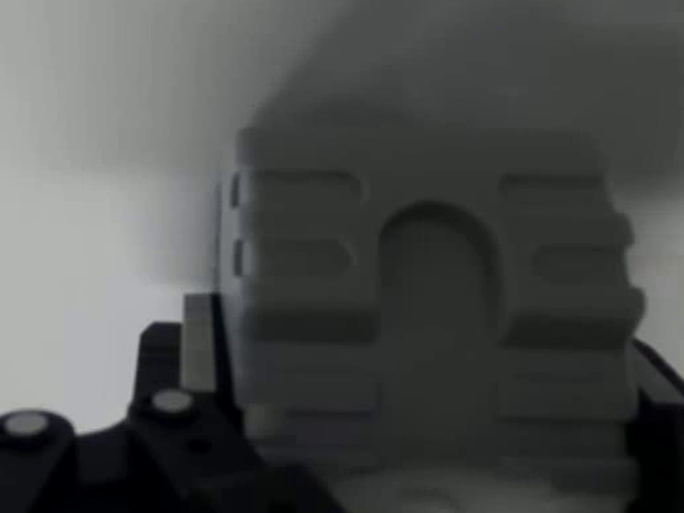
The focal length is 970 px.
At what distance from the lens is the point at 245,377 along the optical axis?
0.137 meters

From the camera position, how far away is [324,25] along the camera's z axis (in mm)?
174

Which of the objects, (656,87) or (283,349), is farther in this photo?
(656,87)

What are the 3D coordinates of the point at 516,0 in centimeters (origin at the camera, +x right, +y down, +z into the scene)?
(2.9, -4.4, 17.8)

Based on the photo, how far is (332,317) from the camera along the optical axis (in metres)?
0.138

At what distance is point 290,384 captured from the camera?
0.137m

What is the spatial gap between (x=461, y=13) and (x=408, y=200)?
0.046 metres

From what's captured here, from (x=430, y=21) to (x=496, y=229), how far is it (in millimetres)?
48

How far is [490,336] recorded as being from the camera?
0.479 feet

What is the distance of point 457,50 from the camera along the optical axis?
180 millimetres

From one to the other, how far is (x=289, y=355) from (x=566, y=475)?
0.042 metres

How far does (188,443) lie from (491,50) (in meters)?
0.096

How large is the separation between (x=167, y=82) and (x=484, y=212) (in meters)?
0.063

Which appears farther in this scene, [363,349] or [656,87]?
[656,87]

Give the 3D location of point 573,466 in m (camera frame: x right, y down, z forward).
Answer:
(0.032, 0.030, 0.141)

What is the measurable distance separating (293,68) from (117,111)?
0.108 feet

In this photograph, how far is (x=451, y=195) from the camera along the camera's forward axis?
0.150m

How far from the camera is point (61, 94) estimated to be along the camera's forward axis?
171mm

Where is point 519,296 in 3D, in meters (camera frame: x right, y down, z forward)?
(0.024, 0.006, 0.143)

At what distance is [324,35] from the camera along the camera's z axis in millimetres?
175
